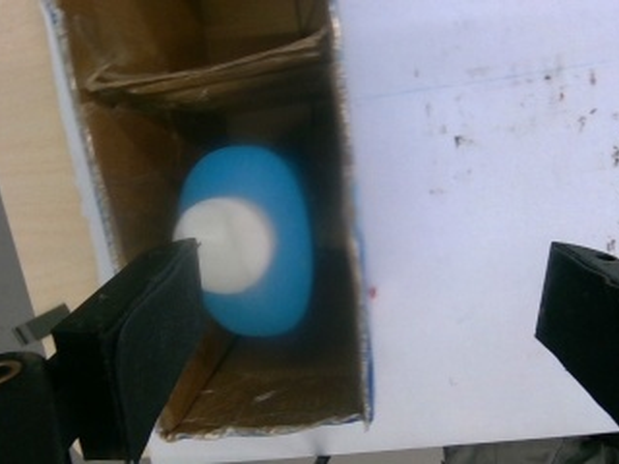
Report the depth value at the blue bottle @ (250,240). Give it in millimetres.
138
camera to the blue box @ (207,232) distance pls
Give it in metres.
0.13
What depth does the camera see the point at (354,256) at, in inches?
6
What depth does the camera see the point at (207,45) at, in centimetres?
31
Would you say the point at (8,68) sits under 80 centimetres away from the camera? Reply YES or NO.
YES
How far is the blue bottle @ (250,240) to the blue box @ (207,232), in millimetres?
14
